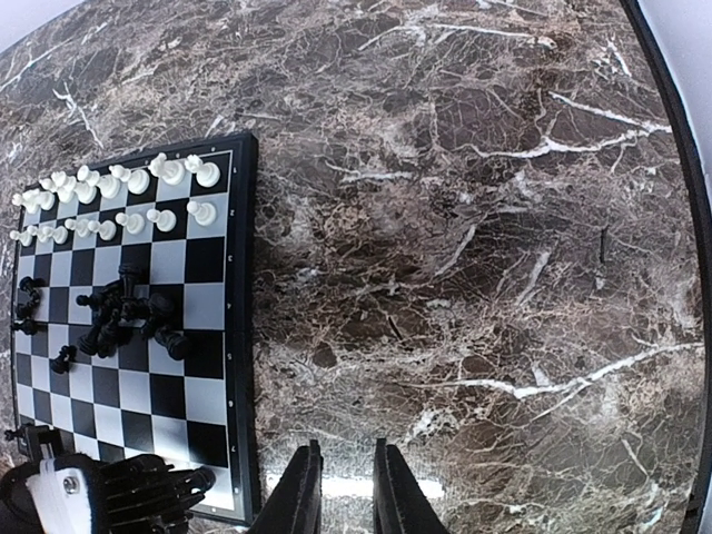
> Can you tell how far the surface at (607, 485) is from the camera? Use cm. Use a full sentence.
Along the camera's viewing axis, the surface at (607, 485) is 19.7 centimetres out.
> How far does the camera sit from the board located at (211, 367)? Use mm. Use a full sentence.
Seen from the camera, the board located at (211, 367) lies at a depth of 239 millimetres.
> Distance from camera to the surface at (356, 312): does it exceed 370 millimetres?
no
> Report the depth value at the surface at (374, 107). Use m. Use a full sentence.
In this image, the depth of the surface at (374, 107) is roughly 0.265 metres.
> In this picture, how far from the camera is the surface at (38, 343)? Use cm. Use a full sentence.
Measured from the camera, the surface at (38, 343) is 27.0 centimetres away.
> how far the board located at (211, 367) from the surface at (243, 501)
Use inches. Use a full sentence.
The 3D distance between the board located at (211, 367) and the surface at (243, 501) comes to 3.8 inches.
